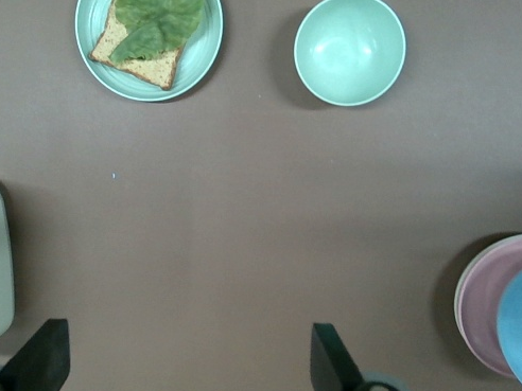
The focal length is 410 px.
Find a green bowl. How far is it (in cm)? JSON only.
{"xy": [351, 42], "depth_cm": 53.5}
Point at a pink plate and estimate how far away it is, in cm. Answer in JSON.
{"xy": [487, 274], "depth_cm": 54.8}
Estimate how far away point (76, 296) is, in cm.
62.5
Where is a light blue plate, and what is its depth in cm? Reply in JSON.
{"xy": [199, 52], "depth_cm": 55.3}
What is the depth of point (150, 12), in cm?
53.2
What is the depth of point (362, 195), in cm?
57.5
